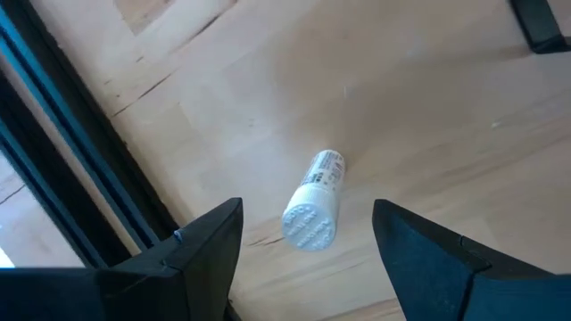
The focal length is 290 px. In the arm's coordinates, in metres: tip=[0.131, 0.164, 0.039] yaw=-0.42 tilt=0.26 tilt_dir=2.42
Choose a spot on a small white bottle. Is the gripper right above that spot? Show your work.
Small white bottle: at (315, 207)
Where the gripper would land: (313, 213)
Offset right in the image ~ 0.002 m
Offset up in the image ~ 0.008 m
Image right, in the arm's axes = (cos(yaw), sin(yaw)) = (cos(-0.42), sin(-0.42)) = (0.913, -0.408)
Image up, in the arm's axes = (-sin(yaw), cos(yaw)) = (0.408, 0.913)
Move = offset right * image right + offset up * image up = 0.002 * (0.913, -0.408) + 0.008 * (0.408, 0.913) = (0.005, 0.006) m
Goal = tip + move = (0.131, 0.164) + (0.005, 0.006) = (0.136, 0.170) m
Distance to move = sqrt(0.005**2 + 0.006**2) = 0.008 m
Lined up (within 0.02 m)? 0.008 < 0.02, so yes
